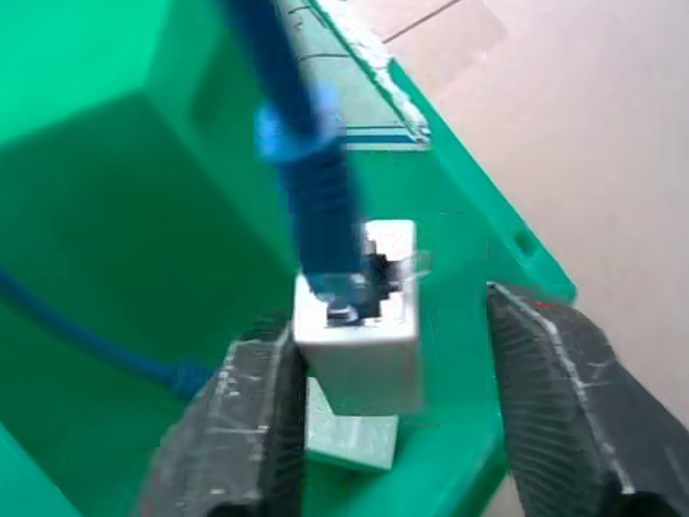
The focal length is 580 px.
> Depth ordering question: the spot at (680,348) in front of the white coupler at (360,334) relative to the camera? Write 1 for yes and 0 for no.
0
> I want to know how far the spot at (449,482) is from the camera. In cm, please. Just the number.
14.1
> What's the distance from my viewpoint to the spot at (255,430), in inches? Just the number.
2.5
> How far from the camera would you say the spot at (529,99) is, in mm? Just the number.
314
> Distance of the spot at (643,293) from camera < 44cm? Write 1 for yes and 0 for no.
1
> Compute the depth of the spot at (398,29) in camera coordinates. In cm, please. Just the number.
28.4
